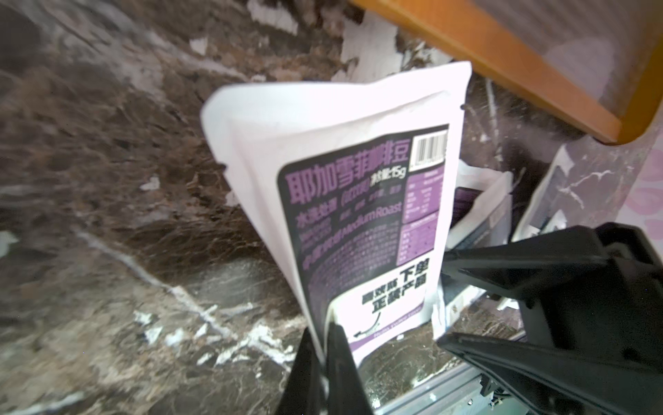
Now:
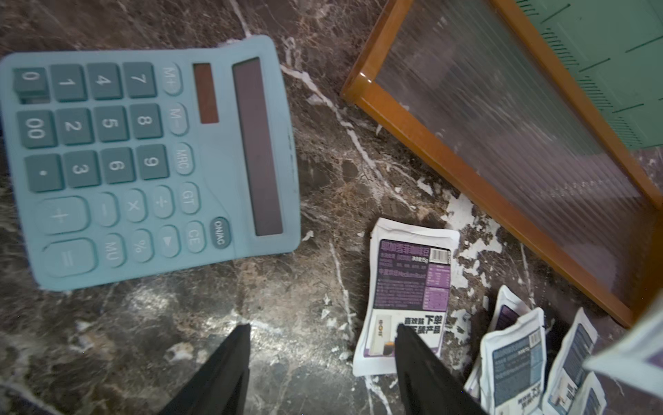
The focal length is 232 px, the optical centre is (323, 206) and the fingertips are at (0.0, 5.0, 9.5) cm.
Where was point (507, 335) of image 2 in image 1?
[463, 228]
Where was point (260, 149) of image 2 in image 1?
out of view
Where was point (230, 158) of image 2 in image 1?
out of view
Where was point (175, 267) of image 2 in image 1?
out of view
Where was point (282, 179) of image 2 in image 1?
out of view
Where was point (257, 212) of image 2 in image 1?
out of view
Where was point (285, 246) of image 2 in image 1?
out of view
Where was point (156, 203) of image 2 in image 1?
out of view
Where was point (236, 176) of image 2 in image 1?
out of view
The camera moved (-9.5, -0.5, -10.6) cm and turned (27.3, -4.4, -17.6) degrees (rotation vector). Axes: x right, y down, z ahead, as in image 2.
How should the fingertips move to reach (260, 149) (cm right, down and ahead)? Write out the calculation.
Same point in image 1: out of view, so can't triangulate
Depth: about 13.6 cm
Right of the camera = (x - centre x) * depth / focal length = (260 - 323) * 13.6 / 232 = -3.7 cm
Down from the camera = (y - centre y) * depth / focal length = (149 - 206) * 13.6 / 232 = -3.3 cm
Offset = (right, down, depth) - fingertips = (-3.7, -3.3, 13.6) - (0.0, 5.0, 9.5) = (-3.7, -8.3, 4.1) cm
Between the fingers? no
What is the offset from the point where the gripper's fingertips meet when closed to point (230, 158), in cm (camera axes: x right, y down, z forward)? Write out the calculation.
Same point in image 1: out of view, so can't triangulate
Depth: about 13.8 cm
Right of the camera: about -5.5 cm
Down from the camera: about -2.7 cm
Offset = (right, down, depth) - fingertips = (-5.5, -2.7, 13.8) - (0.0, 5.0, 9.5) = (-5.5, -7.7, 4.3) cm
Between the fingers? no
